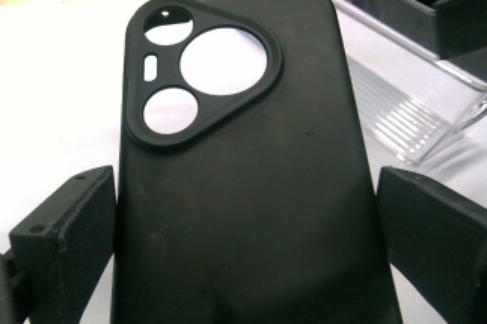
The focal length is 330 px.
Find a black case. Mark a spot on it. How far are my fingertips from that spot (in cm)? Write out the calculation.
Where the fingertips would meet: pixel (240, 186), depth ≈ 11.2 cm
Black case: pixel (254, 282), depth ≈ 8.3 cm
Forward = object depth - fingertip depth = 8.3 - 11.2 = -2.9 cm
Right of the fingertips ≈ 0.1 cm
Down from the fingertips ≈ 2.4 cm
Total distance = √(forward² + right² + down²) = √((-2.9)² + 0.1² + 2.4²) = 3.8 cm
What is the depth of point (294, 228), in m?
0.086
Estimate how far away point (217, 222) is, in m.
0.088
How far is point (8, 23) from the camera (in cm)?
30.1
